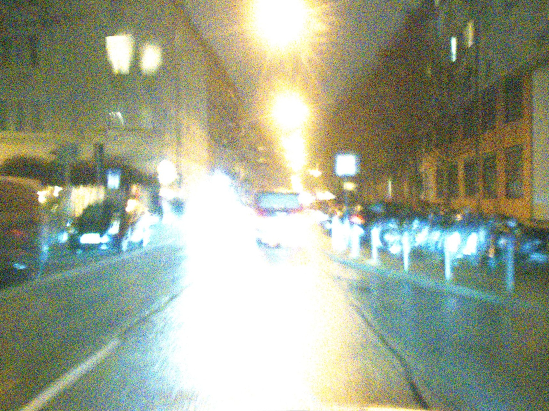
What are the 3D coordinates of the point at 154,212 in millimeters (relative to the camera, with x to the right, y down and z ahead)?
(-7450, 396, 34814)

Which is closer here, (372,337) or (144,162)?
(372,337)

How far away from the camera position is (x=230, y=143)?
71811mm

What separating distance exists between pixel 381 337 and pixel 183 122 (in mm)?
39281

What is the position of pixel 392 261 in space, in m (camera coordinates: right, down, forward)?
(2.87, 1.31, 13.42)

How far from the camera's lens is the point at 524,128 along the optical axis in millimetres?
26471

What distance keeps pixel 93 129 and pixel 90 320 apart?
28.1 meters

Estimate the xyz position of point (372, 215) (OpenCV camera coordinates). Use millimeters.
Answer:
(3268, 338, 18412)

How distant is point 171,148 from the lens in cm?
3617

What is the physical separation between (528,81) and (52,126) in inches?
1049

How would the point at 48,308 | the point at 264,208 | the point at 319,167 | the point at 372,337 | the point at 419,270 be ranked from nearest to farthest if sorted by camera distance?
the point at 372,337 < the point at 48,308 < the point at 419,270 < the point at 319,167 < the point at 264,208

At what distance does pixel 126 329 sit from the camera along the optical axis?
6743 mm

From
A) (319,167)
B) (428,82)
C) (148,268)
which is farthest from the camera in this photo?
(428,82)

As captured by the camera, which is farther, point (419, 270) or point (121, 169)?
point (121, 169)

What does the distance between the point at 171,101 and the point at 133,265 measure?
2822 centimetres

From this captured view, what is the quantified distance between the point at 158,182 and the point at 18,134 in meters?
8.66

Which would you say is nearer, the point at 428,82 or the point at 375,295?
the point at 375,295

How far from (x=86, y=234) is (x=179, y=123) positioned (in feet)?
92.8

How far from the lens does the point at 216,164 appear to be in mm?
58853

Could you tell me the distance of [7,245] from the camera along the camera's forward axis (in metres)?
9.78

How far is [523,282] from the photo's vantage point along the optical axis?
9.53 meters

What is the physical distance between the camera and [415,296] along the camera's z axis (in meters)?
9.17

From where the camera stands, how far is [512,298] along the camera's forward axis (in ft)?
27.6
